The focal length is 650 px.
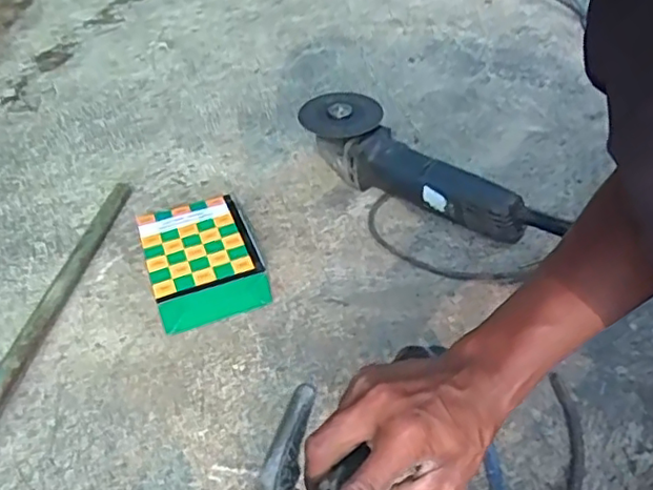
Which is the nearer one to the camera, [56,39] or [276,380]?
[276,380]

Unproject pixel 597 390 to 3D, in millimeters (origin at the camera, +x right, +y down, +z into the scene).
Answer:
(233, 125, 566)

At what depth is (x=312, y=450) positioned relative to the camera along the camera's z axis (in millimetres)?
378

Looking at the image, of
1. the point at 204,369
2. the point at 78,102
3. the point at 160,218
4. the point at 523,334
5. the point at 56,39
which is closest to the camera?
the point at 523,334

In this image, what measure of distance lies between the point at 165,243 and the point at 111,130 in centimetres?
38.9

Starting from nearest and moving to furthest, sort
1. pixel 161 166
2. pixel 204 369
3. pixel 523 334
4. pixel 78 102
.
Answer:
pixel 523 334 < pixel 204 369 < pixel 161 166 < pixel 78 102

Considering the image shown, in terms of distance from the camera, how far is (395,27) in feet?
4.020

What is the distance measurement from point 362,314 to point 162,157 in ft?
1.401

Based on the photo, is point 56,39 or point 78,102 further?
point 56,39

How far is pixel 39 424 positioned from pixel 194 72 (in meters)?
0.740

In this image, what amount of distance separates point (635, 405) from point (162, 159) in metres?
0.667

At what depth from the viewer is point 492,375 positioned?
0.402 metres

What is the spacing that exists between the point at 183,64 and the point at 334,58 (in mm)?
279

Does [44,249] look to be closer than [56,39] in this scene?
Yes

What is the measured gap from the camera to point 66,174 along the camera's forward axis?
0.904m

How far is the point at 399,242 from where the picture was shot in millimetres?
739

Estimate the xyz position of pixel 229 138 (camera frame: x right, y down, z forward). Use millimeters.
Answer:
(-144, -159, 961)

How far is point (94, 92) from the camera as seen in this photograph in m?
1.103

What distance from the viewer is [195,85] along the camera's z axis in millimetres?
1105

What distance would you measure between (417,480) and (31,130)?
874 mm

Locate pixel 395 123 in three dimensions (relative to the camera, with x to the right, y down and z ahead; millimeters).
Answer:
(101, -178, 951)

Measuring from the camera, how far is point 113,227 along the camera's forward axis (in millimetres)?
790

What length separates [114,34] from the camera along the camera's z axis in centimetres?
132.5
